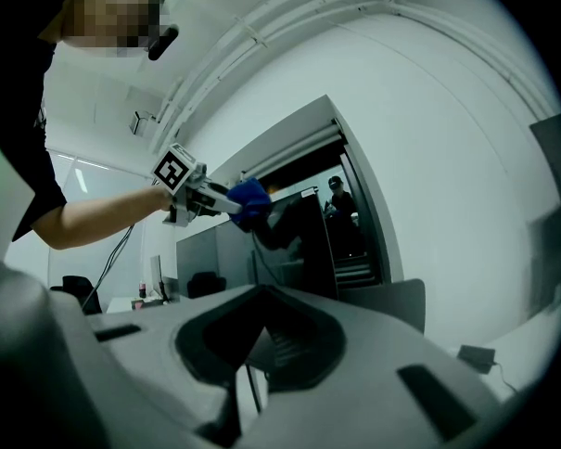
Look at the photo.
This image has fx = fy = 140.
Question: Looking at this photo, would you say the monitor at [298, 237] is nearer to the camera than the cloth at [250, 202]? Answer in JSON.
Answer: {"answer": true}

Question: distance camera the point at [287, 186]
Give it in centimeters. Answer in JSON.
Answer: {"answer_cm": 89.8}

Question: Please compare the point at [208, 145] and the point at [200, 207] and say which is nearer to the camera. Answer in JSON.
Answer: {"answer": "point at [200, 207]"}

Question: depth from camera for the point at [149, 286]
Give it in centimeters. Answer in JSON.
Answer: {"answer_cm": 120.1}

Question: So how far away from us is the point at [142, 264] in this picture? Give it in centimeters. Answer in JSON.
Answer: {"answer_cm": 120.3}

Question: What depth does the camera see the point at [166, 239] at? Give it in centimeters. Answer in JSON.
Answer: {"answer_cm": 152.0}

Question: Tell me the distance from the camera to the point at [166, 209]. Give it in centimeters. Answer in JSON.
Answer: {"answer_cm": 23.9}

